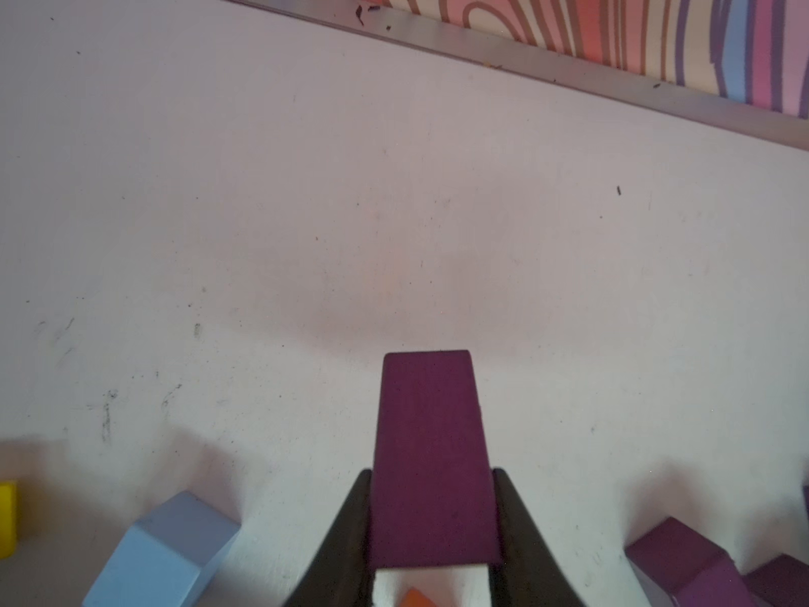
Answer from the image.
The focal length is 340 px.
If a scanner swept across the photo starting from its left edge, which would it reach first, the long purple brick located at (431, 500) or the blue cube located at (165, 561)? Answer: the blue cube
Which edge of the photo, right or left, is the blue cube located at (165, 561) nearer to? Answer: left
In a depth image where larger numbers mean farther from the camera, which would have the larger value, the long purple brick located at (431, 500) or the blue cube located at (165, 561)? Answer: the blue cube
